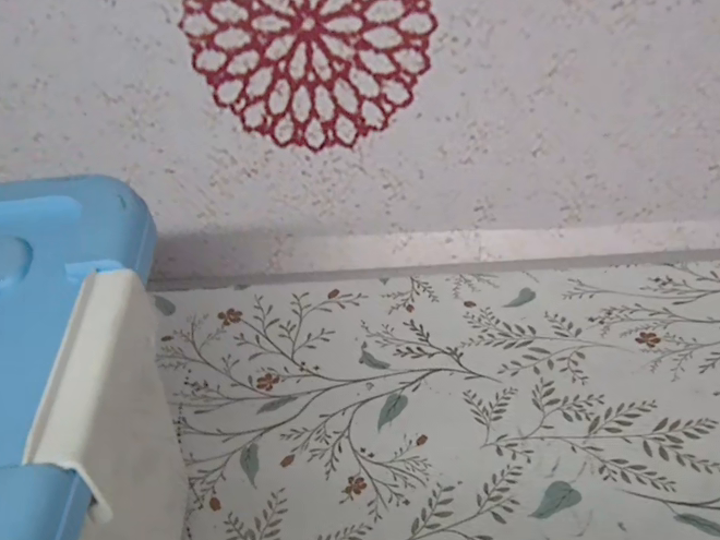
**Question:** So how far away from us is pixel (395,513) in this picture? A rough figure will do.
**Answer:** about 41 cm

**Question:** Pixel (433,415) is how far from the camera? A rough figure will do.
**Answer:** about 46 cm

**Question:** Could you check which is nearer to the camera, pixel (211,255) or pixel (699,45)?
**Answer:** pixel (699,45)

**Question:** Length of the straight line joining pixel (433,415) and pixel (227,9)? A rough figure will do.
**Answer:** about 28 cm

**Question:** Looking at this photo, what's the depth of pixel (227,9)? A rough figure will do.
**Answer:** about 51 cm

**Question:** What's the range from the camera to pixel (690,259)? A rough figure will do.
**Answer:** about 56 cm

